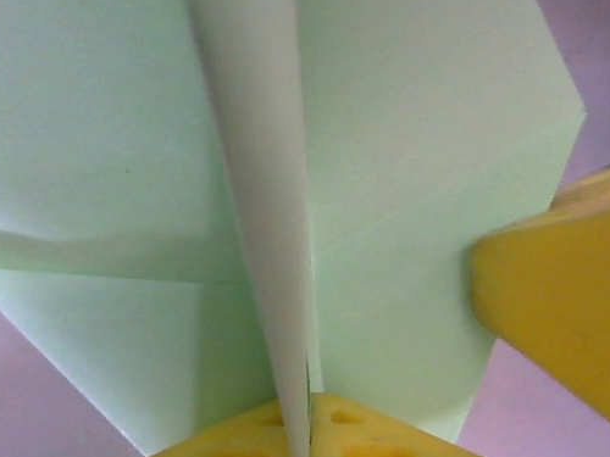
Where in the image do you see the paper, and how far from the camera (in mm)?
[425,193], 87 mm

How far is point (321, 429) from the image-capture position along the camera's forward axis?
0.244ft

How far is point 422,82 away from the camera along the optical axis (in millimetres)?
85

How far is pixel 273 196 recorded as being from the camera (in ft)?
0.266

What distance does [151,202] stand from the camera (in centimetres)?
7.6

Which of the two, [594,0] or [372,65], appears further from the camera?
[594,0]

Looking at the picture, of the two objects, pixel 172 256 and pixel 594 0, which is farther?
pixel 594 0

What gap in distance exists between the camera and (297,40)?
7.8cm

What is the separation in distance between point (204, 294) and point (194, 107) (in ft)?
0.100

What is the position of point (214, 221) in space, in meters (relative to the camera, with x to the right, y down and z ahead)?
(-0.015, -0.001, 0.079)

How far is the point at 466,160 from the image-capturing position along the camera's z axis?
0.088 m

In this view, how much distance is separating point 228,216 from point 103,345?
0.029 metres

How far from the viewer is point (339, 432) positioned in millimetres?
73

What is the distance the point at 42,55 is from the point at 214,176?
0.096ft

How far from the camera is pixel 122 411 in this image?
0.079m

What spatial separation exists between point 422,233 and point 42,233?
0.063 m

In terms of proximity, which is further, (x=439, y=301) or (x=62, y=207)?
(x=439, y=301)

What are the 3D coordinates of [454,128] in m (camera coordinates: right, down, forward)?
(0.027, -0.018, 0.087)
